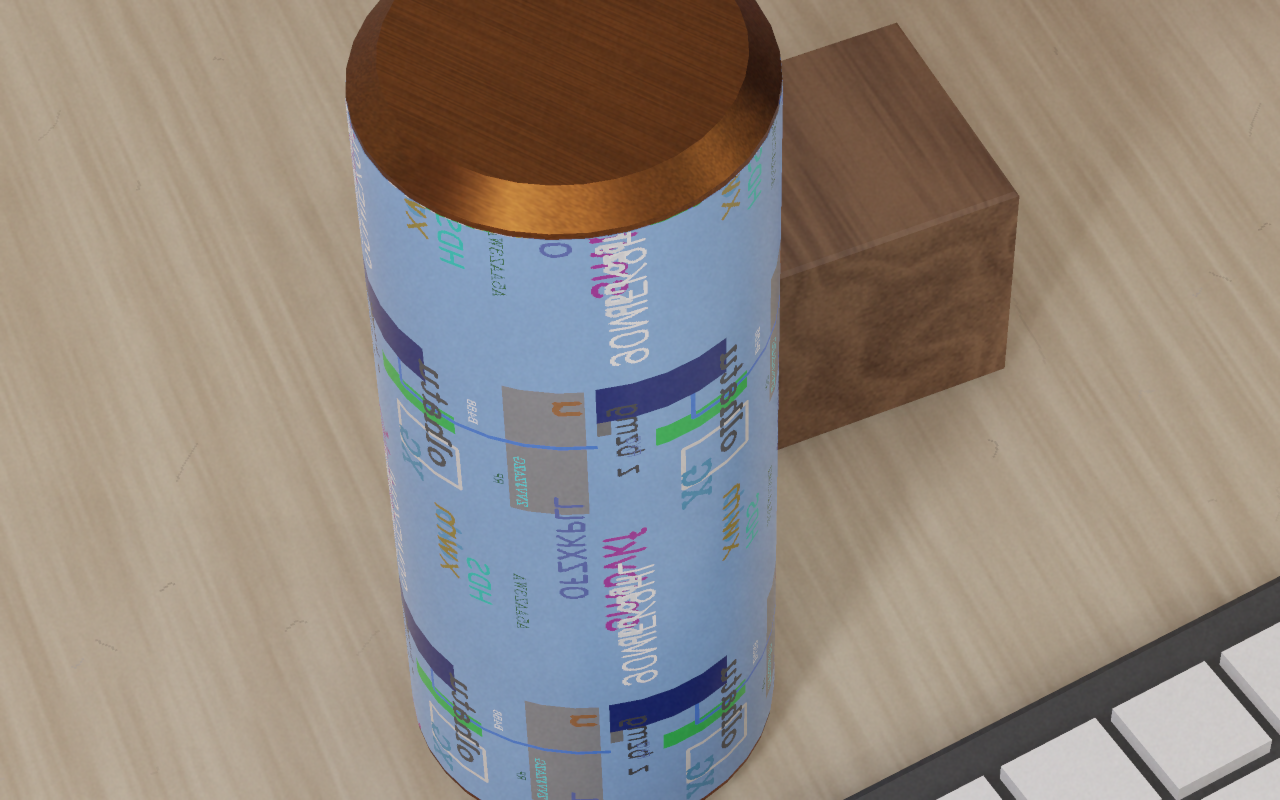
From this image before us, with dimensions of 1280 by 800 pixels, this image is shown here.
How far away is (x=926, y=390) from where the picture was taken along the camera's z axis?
0.584 meters

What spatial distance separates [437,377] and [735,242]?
1.66 inches

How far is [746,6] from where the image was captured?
1.488ft

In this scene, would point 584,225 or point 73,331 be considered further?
point 73,331

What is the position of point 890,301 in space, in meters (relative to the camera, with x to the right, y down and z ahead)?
(0.038, -0.015, 0.564)

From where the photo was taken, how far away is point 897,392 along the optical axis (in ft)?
1.907

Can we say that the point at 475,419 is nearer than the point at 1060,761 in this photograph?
Yes

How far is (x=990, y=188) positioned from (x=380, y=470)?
0.104 m

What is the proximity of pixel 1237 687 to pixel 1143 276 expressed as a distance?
0.305 ft

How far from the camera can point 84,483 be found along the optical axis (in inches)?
22.76

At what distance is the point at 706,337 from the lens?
457 millimetres

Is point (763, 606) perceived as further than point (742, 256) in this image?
Yes

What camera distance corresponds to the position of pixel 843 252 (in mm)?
551

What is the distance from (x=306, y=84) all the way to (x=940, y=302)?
0.418ft

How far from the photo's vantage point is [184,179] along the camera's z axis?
2.033ft

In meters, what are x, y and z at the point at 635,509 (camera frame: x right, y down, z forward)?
(-0.001, 0.014, 0.475)

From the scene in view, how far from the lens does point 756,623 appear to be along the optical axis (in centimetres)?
51.6
